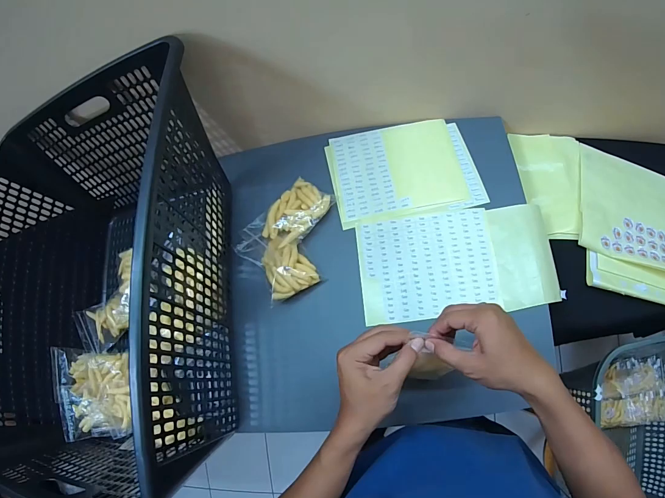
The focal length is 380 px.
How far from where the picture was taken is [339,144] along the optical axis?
2.086 feet

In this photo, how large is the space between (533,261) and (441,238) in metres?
0.149

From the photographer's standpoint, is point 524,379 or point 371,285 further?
point 371,285

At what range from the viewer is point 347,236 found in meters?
0.586

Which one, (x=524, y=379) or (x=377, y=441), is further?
(x=377, y=441)

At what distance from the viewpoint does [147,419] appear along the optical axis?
0.809ft

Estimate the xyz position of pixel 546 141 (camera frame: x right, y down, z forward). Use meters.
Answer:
(0.412, -0.226, 0.630)

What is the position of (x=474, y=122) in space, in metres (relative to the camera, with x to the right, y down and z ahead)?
(0.243, -0.230, 0.602)

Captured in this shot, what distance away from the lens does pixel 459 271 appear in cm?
53.5

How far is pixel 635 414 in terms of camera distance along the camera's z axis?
676 mm

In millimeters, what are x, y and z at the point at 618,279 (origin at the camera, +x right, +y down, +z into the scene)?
(502, 37, 520)

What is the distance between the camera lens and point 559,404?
29.1cm

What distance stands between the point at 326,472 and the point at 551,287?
424mm

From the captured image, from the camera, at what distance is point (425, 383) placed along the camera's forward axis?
0.466 m

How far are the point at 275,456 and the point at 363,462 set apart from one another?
42.95 inches

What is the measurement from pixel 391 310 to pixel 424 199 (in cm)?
18.3

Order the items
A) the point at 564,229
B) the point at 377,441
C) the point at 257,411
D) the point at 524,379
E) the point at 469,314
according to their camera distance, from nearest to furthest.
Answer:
1. the point at 524,379
2. the point at 469,314
3. the point at 377,441
4. the point at 257,411
5. the point at 564,229

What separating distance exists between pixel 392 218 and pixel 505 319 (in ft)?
0.918

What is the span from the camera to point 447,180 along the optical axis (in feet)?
1.907

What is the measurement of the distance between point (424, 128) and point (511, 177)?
0.553 ft

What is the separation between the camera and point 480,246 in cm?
53.8

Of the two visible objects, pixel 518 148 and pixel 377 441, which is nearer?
pixel 377 441

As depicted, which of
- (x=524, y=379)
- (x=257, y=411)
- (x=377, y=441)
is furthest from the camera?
(x=257, y=411)
